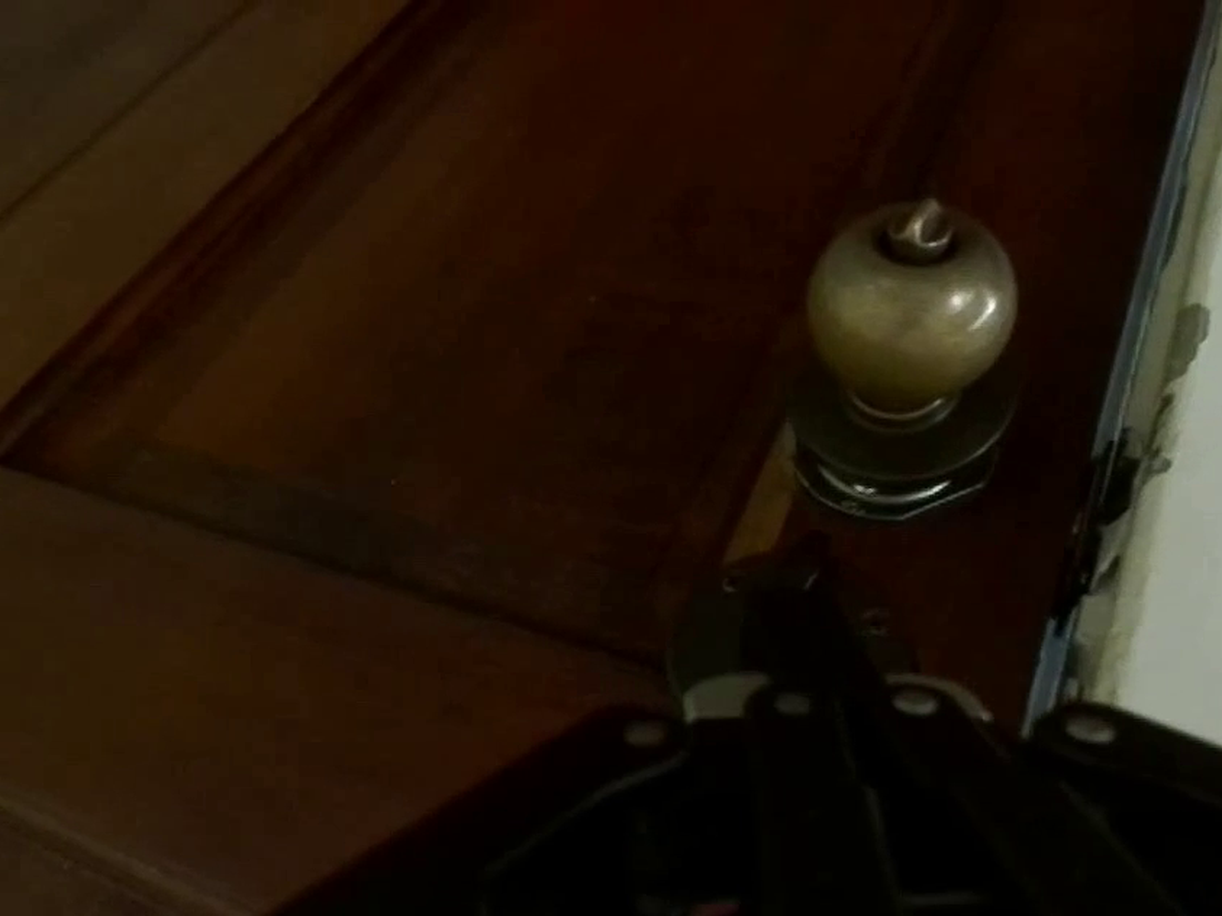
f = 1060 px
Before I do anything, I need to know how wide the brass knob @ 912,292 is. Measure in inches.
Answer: 2 in, roughly.
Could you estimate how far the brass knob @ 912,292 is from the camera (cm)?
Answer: It's 26 cm away.
